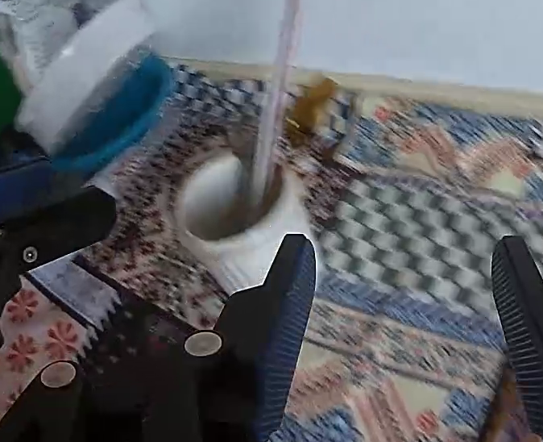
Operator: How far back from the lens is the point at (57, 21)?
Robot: Measured from the camera, the point at (57, 21) is 45.3 cm away.
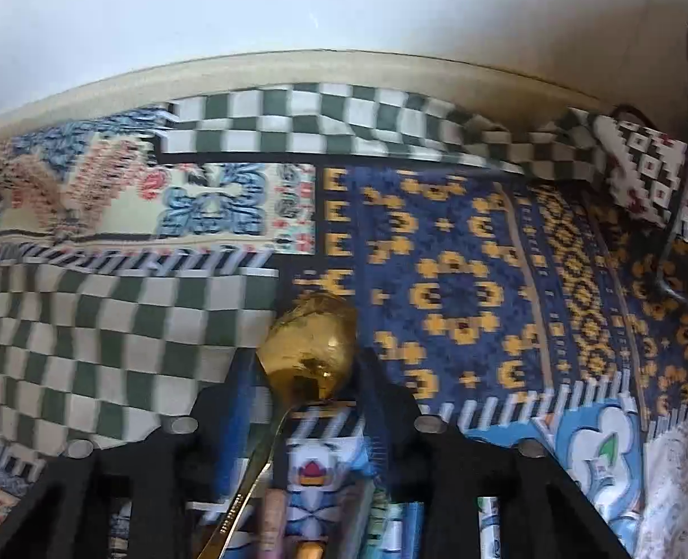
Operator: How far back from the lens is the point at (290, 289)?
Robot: Measured from the camera, the point at (290, 289) is 13.7 cm away.
